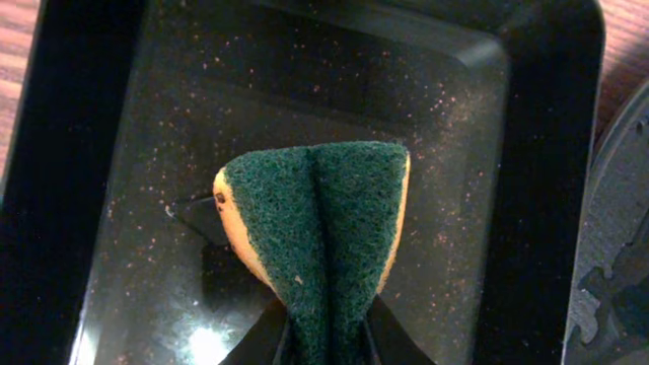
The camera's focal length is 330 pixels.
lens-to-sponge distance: 8.7cm
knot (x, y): not visible
